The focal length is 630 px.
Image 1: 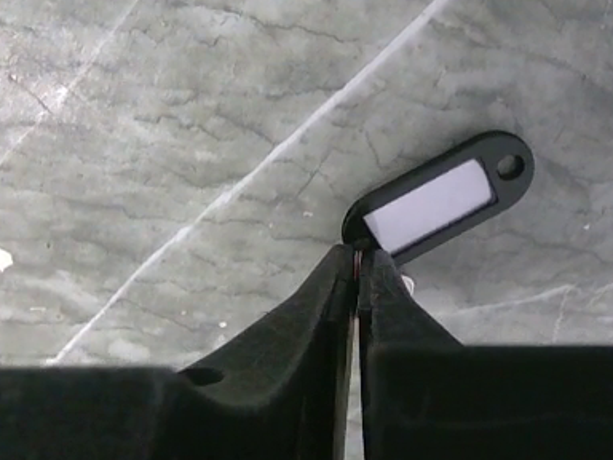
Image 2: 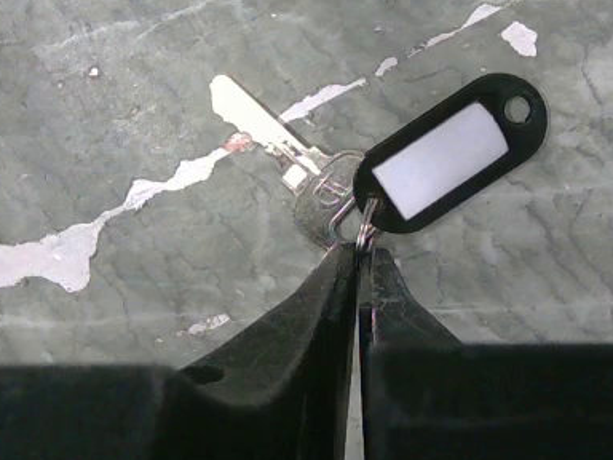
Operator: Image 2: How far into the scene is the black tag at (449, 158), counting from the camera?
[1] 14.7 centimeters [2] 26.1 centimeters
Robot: [1]
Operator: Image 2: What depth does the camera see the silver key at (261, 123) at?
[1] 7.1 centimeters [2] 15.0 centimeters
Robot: [2]
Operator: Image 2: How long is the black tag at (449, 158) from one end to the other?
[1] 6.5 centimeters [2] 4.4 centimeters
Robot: [2]
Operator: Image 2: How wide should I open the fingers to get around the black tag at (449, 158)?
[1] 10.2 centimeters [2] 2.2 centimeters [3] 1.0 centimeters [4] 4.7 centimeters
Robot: [2]
